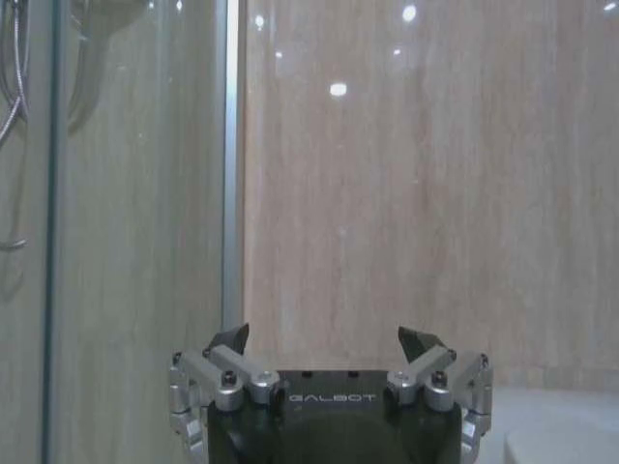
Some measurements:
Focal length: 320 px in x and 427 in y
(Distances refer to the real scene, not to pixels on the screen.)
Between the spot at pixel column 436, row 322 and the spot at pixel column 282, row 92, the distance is 41.4 cm.
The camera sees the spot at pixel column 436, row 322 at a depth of 54.2 cm.
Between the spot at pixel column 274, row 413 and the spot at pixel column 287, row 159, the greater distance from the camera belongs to the spot at pixel column 287, row 159.
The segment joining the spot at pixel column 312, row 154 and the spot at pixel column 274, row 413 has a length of 48.5 cm.
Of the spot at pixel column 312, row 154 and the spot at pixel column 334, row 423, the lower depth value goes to the spot at pixel column 334, row 423.
